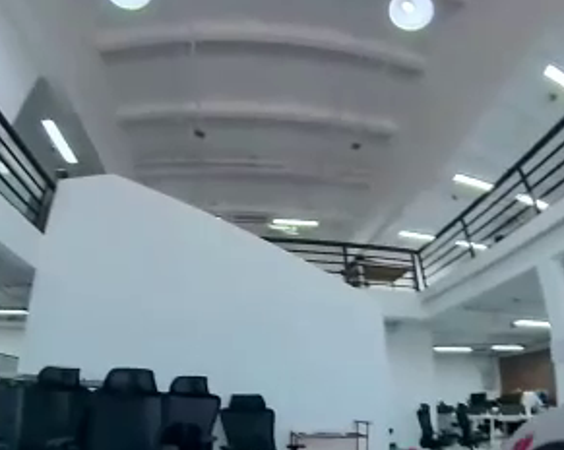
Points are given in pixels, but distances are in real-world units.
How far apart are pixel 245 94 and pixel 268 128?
3.080 ft

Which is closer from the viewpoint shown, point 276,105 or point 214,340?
point 214,340

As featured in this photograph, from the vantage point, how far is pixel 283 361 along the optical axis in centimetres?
292.6

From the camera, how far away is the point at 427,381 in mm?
5416

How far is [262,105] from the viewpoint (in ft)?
20.673

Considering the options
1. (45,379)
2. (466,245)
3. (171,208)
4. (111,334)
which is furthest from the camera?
(466,245)

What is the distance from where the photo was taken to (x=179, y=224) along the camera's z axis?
3.629 m

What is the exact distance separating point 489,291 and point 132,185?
18.023 ft

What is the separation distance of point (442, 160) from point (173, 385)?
7.169 meters

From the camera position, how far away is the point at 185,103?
20.344 ft

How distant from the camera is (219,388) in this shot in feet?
8.657

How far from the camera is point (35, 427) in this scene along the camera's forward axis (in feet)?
4.464

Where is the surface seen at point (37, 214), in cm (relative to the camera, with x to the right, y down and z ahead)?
(-351.7, -42.7, 355.4)

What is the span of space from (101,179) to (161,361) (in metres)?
2.823

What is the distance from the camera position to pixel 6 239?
2.580m

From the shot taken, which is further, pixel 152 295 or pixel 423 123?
pixel 423 123

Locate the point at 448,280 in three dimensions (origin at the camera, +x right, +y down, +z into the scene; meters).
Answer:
(2.895, 0.782, 4.872)

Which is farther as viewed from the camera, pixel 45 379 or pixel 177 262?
pixel 177 262

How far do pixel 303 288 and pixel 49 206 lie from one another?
3.968 m

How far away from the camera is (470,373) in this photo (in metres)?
6.003

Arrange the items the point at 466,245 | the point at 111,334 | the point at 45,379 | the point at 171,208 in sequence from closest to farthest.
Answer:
the point at 45,379
the point at 111,334
the point at 171,208
the point at 466,245

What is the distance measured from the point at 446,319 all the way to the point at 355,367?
3348mm

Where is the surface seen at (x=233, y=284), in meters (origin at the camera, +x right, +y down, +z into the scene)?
(-0.550, 0.665, 3.310)
